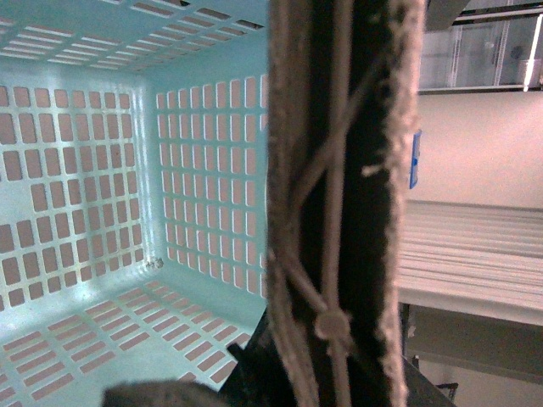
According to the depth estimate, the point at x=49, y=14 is 17.7 centimeters from the camera.
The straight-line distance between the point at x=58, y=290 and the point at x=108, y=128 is 15.1 centimeters.
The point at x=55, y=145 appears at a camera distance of 27.4 centimeters.
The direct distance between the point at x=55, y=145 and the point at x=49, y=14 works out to 12.4 centimeters.
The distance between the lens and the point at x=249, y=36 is 23.1 centimeters.
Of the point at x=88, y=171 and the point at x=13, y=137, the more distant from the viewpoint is the point at x=88, y=171.
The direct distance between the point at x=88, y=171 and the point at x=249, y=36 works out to 18.3 centimeters.
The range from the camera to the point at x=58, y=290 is 29.6 centimeters.
